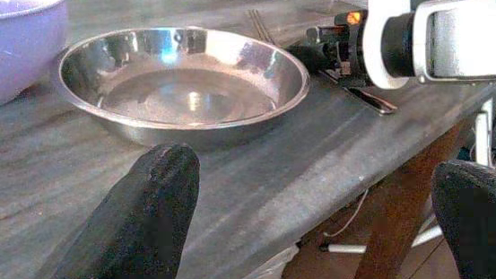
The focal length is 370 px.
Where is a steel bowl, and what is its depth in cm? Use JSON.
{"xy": [200, 87], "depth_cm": 27.0}
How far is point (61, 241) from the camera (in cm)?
14.9
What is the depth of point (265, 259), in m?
0.173
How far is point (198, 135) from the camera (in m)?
0.195
